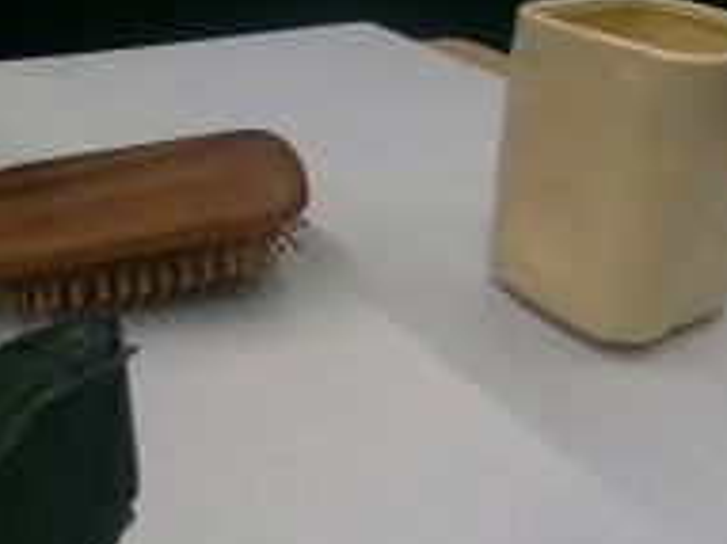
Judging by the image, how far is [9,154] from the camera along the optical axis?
0.43 m

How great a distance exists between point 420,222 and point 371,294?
2.70 inches

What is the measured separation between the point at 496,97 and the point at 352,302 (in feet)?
0.93

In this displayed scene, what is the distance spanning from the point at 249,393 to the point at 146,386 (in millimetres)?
34

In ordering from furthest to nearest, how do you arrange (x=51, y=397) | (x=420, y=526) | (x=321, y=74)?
(x=321, y=74)
(x=420, y=526)
(x=51, y=397)

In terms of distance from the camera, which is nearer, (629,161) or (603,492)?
(603,492)

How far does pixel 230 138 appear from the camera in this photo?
1.067 feet

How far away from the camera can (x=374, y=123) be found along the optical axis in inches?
19.77

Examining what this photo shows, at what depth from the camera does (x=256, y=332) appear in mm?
303

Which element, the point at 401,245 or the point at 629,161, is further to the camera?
the point at 401,245

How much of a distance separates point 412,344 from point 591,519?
3.84 inches

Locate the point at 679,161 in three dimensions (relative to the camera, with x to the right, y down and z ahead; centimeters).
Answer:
(10.0, -3.5, 25.4)

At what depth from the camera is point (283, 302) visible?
323 mm

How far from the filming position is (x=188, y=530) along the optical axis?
0.729 feet

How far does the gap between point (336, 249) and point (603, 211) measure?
0.13m

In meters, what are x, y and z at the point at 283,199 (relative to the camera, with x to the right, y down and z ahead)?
(-0.028, -0.026, 0.298)

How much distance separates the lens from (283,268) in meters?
0.35

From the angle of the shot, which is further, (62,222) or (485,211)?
(485,211)

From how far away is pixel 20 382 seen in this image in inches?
2.86

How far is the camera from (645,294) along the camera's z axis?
28.1cm

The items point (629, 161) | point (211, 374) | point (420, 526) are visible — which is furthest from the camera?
point (211, 374)

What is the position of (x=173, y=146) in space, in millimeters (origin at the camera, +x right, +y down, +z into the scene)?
(-72, -48, 325)

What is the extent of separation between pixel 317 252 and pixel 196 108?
191 mm
